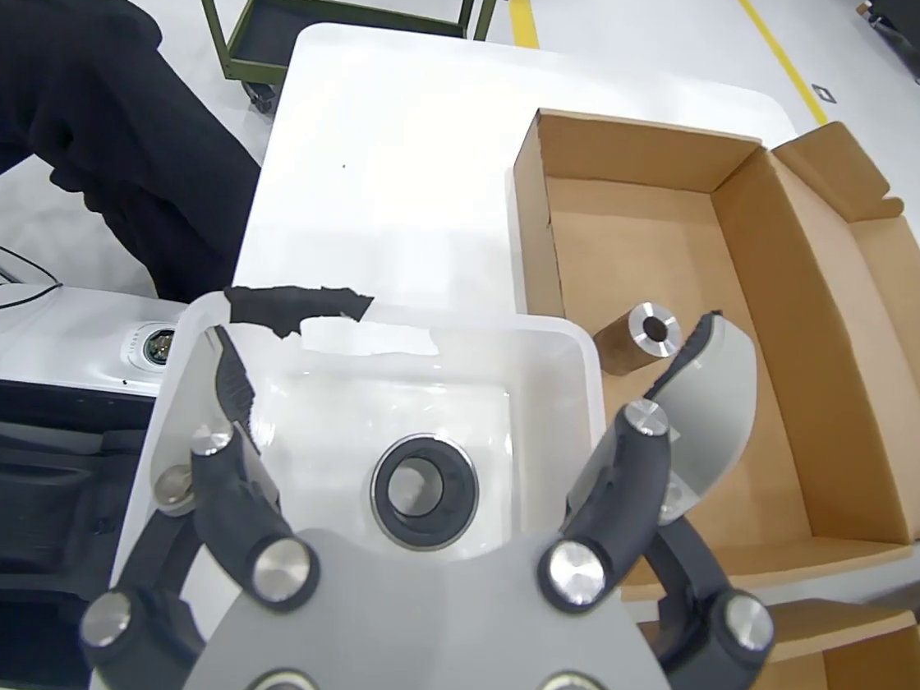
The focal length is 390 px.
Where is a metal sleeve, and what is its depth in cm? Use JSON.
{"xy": [633, 342], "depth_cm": 24.9}
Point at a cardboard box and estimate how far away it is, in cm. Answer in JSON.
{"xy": [784, 431], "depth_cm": 28.6}
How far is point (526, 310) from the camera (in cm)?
30.4
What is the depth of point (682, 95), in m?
0.445
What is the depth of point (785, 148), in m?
0.322
